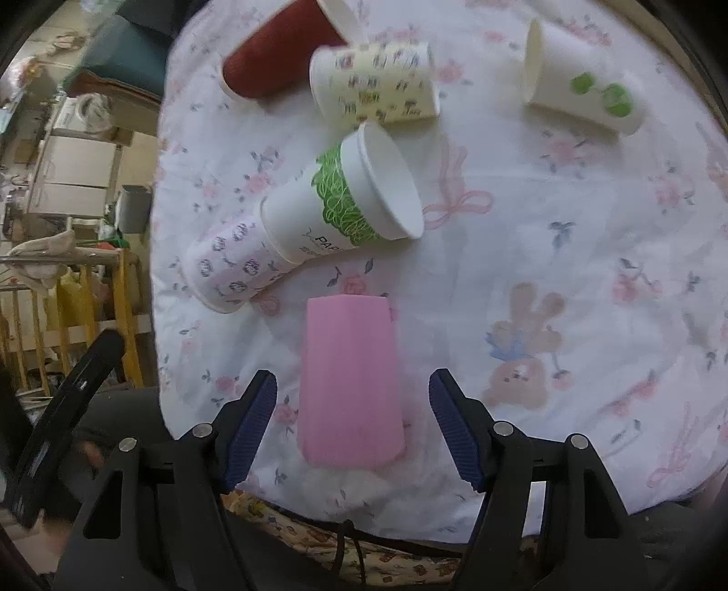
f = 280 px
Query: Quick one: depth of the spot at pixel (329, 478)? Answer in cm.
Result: 19.4 centimeters
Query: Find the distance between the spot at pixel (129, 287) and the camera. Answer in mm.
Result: 1142 millimeters
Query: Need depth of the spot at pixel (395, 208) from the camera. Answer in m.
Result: 0.128 meters
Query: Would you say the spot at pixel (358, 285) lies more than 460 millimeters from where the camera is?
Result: nope
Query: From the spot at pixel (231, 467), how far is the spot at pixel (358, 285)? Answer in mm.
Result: 148 millimeters
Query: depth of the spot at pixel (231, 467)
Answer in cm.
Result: 6.4 centimeters
